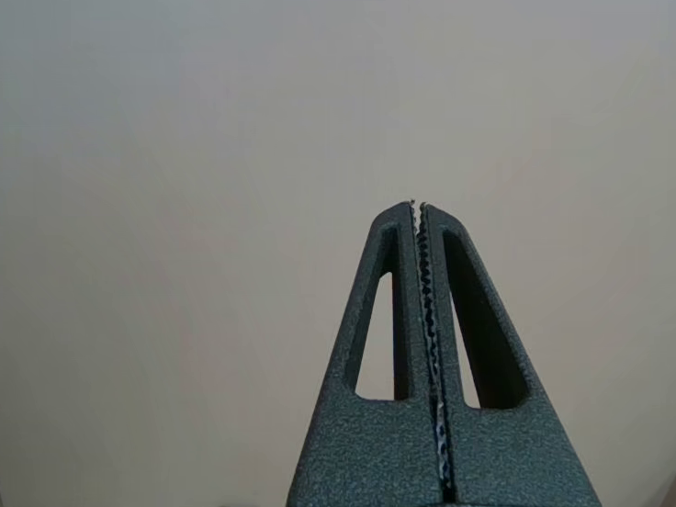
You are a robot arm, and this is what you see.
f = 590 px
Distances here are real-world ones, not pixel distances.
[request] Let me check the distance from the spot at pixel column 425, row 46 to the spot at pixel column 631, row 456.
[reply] Around 24.6 inches.
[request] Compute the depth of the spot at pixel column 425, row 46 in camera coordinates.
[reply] Around 20.9 inches.
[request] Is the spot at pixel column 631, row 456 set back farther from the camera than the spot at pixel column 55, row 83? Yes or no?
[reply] Yes.
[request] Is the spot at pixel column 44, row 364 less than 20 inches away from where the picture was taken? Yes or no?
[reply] No.
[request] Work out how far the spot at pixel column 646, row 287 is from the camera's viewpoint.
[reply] Around 25.9 inches.
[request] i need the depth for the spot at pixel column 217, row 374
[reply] Around 28.2 inches.
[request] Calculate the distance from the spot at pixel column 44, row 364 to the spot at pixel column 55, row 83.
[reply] Around 13.3 inches.
